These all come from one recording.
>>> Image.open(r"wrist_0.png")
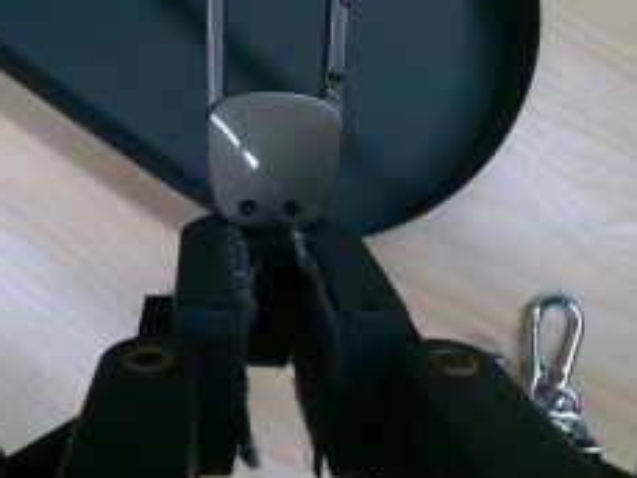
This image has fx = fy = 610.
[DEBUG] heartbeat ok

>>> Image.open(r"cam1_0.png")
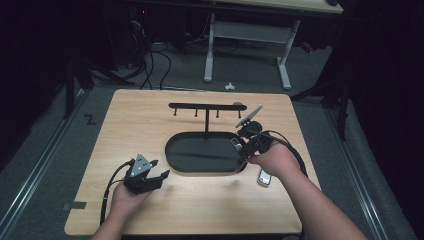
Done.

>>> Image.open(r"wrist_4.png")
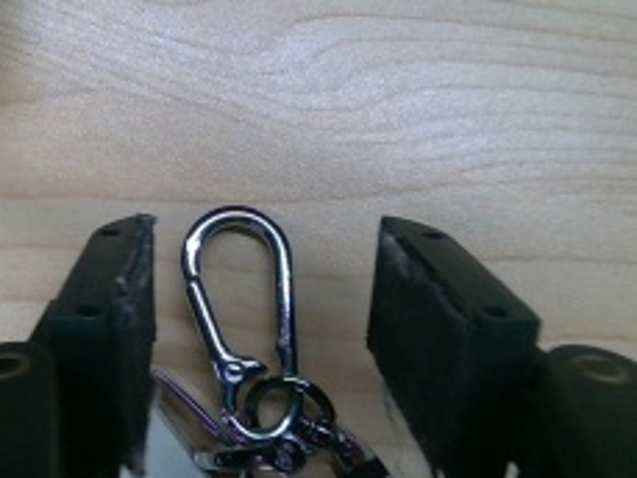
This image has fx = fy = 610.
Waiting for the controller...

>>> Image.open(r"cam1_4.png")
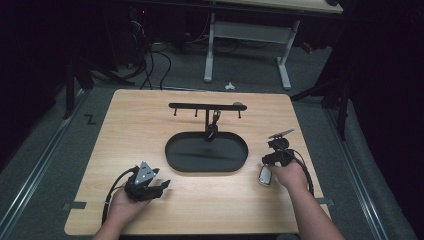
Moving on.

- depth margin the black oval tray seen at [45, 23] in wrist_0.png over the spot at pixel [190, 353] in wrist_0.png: 0.154m
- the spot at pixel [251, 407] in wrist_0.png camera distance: 0.239m
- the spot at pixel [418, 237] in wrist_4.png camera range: 0.093m
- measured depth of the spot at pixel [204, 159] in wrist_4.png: 0.122m
